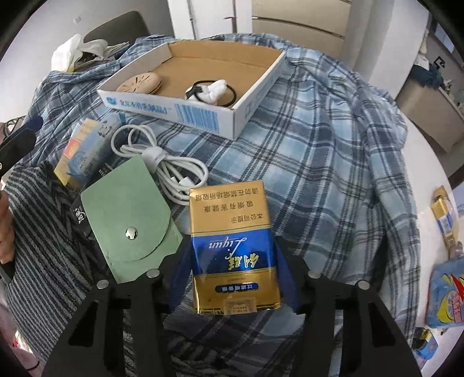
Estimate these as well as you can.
Question: is the green pouch left or right of the yellow-blue packet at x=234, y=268 in this picture?
Answer: left

Question: In the camera view, which way is the green pouch from the cardboard box at x=248, y=68: left or right?
Answer: left

Question: Is the width of the yellow-blue packet larger than 10 centimetres? (yes/no)
Answer: no

